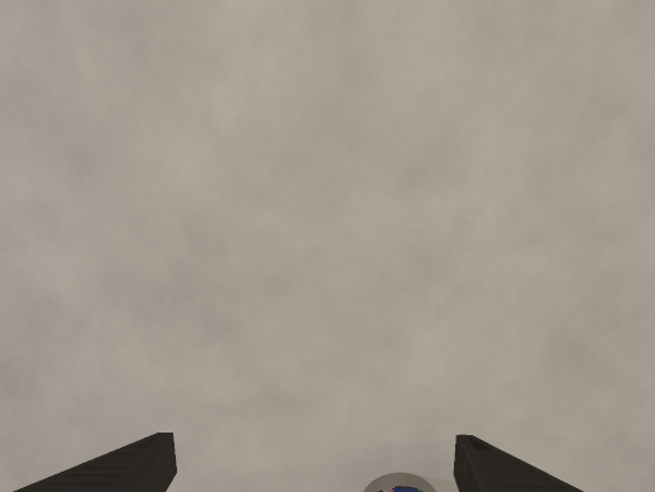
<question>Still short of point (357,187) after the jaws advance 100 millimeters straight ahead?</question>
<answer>yes</answer>
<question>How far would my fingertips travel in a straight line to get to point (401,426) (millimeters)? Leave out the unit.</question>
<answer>218</answer>
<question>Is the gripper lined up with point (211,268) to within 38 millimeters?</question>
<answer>no</answer>
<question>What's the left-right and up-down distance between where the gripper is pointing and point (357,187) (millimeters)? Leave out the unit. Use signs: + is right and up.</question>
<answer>+12, +64</answer>
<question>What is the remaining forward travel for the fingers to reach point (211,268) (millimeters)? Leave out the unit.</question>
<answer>187</answer>
